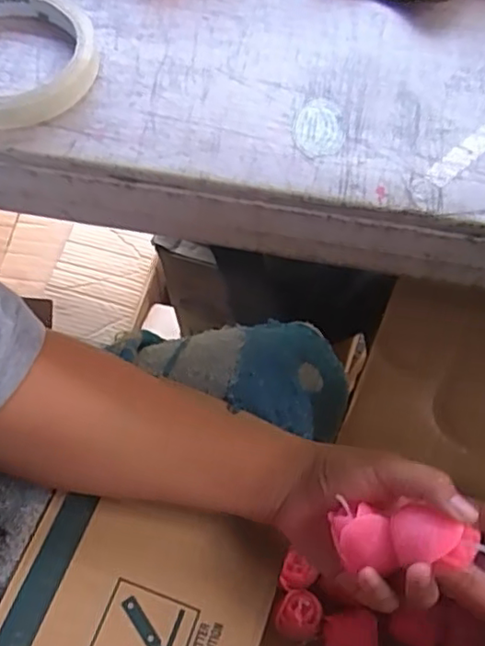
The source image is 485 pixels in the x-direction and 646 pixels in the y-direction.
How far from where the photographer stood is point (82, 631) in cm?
34.7

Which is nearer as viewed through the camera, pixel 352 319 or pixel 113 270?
pixel 352 319

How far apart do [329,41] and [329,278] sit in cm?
29.1

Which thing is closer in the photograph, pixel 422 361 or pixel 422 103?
pixel 422 103

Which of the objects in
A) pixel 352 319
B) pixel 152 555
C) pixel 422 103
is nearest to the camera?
pixel 422 103

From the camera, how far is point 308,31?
0.358 metres

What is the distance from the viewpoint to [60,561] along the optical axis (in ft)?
1.177

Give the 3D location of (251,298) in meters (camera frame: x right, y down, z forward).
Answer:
(0.010, -0.025, 0.683)

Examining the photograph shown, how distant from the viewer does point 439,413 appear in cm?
41.5

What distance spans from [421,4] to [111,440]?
1.014ft

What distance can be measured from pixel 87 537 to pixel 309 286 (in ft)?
1.167

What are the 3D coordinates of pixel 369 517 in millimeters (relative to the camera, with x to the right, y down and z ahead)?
(70, 108, 330)

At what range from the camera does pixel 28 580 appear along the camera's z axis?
0.351 metres

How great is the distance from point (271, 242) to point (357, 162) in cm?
5.8

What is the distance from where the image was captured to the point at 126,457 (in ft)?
1.128

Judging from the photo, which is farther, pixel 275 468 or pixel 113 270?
pixel 113 270

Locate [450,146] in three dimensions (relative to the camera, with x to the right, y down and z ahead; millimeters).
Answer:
(107, -89, 319)

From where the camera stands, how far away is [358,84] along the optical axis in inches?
13.32

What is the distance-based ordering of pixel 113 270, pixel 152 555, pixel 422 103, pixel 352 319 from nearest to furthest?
pixel 422 103
pixel 152 555
pixel 352 319
pixel 113 270

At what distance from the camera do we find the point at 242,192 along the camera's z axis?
0.306 metres

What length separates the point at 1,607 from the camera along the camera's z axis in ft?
1.132

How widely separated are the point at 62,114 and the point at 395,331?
0.238 metres

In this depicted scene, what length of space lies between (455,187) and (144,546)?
27.3 cm
